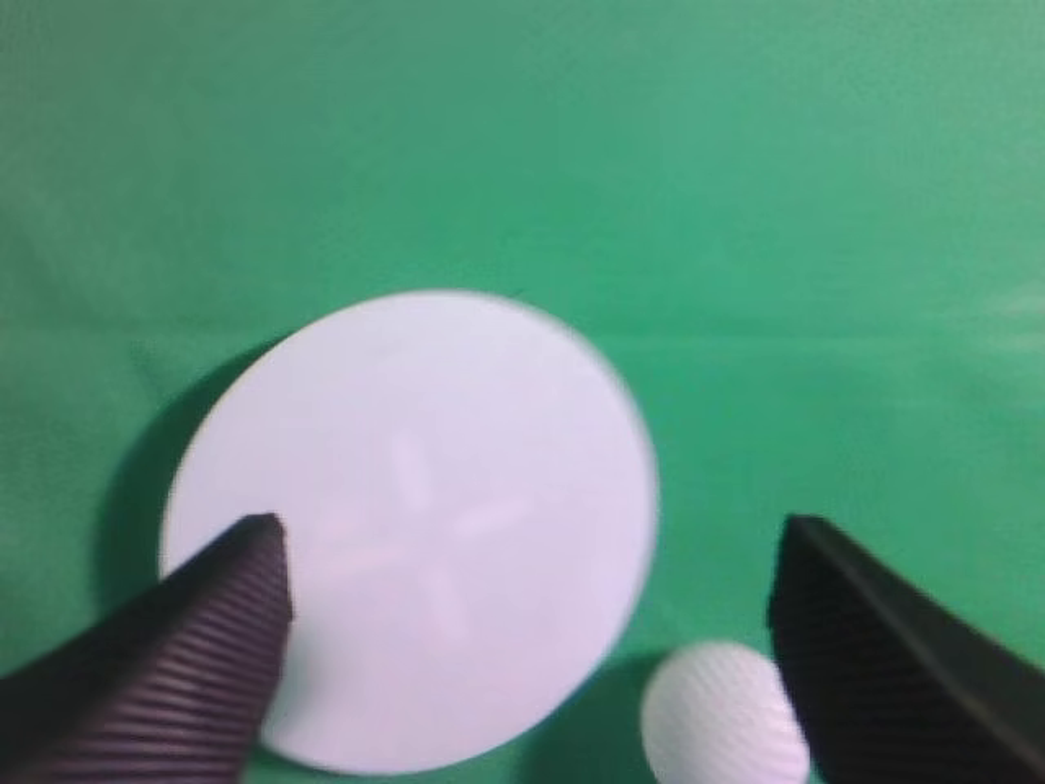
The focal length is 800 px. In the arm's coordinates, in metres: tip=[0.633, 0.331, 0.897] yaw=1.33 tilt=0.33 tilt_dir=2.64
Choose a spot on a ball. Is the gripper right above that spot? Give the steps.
Ball: at (712, 730)
Going straight down, the gripper lands at: (504, 472)
Error right in the picture ~ 0.052 m
Error up in the picture ~ -0.064 m
Picture right, in the arm's axes = (cos(yaw), sin(yaw)) = (cos(1.33), sin(1.33)) = (0.238, 0.971)
Picture up, in the arm's axes = (-sin(yaw), cos(yaw)) = (-0.971, 0.238)
Move = error right * picture right + error up * picture up = 0.052 * (0.238, 0.971) + (-0.064) * (-0.971, 0.238) = (0.075, 0.035) m
Target = tip + move = (0.633, 0.331) + (0.075, 0.035) = (0.708, 0.366) m
Distance to move = sqrt(0.075**2 + 0.035**2) = 0.083 m
Lined up (within 0.02 m)? 0.083 >= 0.02, so no
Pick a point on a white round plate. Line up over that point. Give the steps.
White round plate: at (448, 453)
Going straight down, the gripper lands at: (504, 472)
Error right in the picture ~ -0.015 m
Error up in the picture ~ 0.005 m
Picture right, in the arm's axes = (cos(yaw), sin(yaw)) = (cos(1.33), sin(1.33)) = (0.238, 0.971)
Picture up, in the arm's axes = (-sin(yaw), cos(yaw)) = (-0.971, 0.238)
Move = error right * picture right + error up * picture up = -0.015 * (0.238, 0.971) + 0.005 * (-0.971, 0.238) = (-0.008, -0.013) m
Target = tip + move = (0.633, 0.331) + (-0.008, -0.013) = (0.625, 0.318) m
Distance to move = sqrt((-0.008)**2 + (-0.013)**2) = 0.015 m
Lined up already (within 0.02 m)? 0.015 < 0.02, so yes
